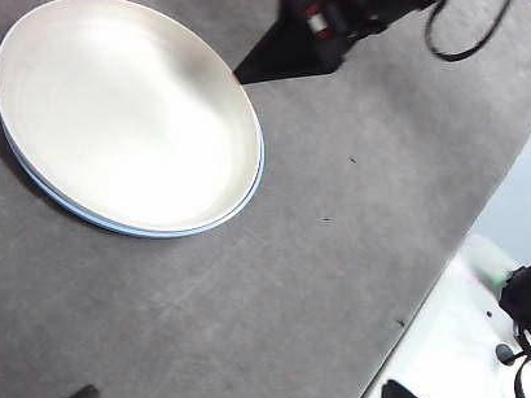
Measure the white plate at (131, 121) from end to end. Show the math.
Physical size ≈ 21.4 cm
Edge pixels: (24, 16), (226, 218)
Size in pixels = √((226 - 24)² + (218 - 16)²) = 286 px
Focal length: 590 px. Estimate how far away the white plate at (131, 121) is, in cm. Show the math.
Distance from the camera = focal length × physical size / size in pixels = 590 × 21.4 / 286 = 44.1 cm
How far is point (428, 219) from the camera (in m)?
0.56
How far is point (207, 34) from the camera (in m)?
0.56
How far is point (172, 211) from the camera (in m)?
0.44
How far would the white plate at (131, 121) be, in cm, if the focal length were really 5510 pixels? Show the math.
Distance from the camera = focal length × physical size / size in pixels = 5510 × 21.4 / 286 = 412.3 cm
